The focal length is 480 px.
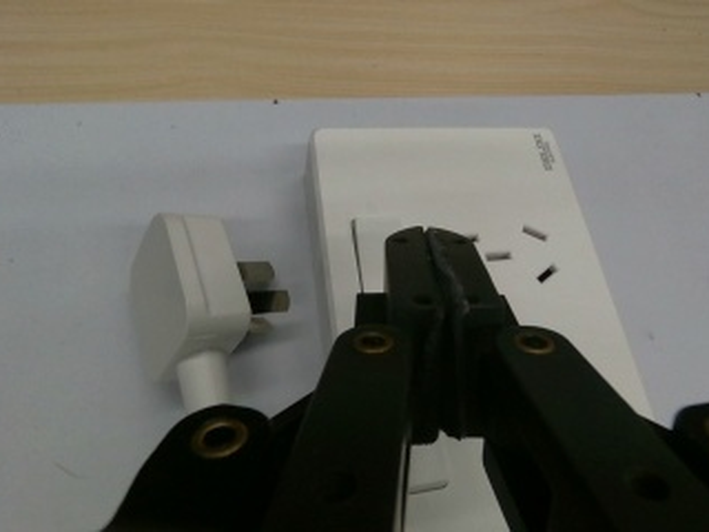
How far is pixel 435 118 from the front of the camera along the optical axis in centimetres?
19.2

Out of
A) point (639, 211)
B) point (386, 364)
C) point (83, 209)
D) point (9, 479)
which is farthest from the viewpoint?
point (639, 211)

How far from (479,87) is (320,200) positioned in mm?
133

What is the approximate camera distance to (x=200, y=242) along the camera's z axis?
122 millimetres

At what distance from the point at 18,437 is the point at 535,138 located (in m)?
0.17

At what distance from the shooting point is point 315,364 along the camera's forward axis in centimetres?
14.6

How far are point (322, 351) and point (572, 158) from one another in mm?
131

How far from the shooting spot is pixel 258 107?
0.18 meters

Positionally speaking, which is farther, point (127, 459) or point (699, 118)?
point (699, 118)

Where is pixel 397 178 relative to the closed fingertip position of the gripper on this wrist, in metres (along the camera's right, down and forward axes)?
(-0.005, -0.029, 0.038)

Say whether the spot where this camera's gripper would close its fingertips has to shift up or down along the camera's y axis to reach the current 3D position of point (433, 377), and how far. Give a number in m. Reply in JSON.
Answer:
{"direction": "down", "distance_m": 0.017}

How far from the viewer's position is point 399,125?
0.617 feet

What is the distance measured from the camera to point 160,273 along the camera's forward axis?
4.80 inches

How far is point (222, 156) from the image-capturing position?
17.3 centimetres

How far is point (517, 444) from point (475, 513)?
56mm

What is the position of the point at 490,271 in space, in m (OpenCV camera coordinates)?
(0.040, 0.002, 0.138)

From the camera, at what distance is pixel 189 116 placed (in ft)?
0.58

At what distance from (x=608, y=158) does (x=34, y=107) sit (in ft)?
0.71

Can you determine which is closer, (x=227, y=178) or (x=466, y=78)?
(x=227, y=178)

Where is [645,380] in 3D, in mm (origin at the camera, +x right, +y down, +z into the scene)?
(99, 39, 156)

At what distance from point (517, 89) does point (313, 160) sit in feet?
0.46

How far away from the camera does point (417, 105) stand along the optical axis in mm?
194

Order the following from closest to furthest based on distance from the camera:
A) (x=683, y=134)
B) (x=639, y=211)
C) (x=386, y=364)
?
(x=386, y=364) → (x=639, y=211) → (x=683, y=134)

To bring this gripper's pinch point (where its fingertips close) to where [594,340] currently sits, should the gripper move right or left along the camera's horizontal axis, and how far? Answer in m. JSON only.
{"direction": "right", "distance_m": 0.050}

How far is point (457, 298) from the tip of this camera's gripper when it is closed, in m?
0.03

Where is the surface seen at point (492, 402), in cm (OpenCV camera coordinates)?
(2.2, 2.1, 7.4)

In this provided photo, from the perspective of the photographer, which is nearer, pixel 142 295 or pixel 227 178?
pixel 142 295
